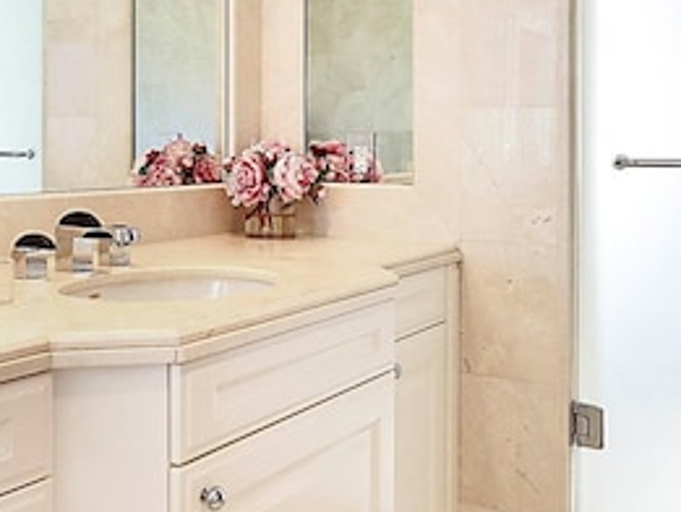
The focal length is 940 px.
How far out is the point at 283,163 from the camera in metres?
2.22

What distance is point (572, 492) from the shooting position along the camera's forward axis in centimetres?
218

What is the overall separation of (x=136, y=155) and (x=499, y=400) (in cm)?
100

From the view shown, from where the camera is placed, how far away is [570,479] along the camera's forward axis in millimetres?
2160

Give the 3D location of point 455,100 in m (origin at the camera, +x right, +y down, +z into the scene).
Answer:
(0.26, -0.36, 2.15)

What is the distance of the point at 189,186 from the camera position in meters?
2.24

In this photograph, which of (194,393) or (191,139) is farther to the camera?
(191,139)

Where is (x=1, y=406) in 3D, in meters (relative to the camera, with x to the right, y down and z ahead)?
(-0.40, 0.17, 1.10)

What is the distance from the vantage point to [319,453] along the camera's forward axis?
152 cm

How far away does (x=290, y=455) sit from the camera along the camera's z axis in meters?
1.45

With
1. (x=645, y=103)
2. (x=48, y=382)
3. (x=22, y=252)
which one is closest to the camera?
(x=48, y=382)

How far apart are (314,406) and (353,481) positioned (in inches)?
7.6

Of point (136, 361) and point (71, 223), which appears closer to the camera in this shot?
point (136, 361)

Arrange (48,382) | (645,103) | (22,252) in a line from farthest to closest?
(645,103)
(22,252)
(48,382)

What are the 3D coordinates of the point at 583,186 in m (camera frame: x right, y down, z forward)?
(0.53, -0.16, 2.09)

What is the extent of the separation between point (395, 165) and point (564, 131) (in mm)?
420

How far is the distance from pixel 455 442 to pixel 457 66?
0.85 m

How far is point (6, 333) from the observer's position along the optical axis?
3.80 ft

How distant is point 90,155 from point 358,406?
0.85m

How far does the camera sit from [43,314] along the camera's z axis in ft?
4.21

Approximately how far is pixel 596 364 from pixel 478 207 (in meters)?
0.42

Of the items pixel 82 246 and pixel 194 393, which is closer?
pixel 194 393

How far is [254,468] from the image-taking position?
1.37 m
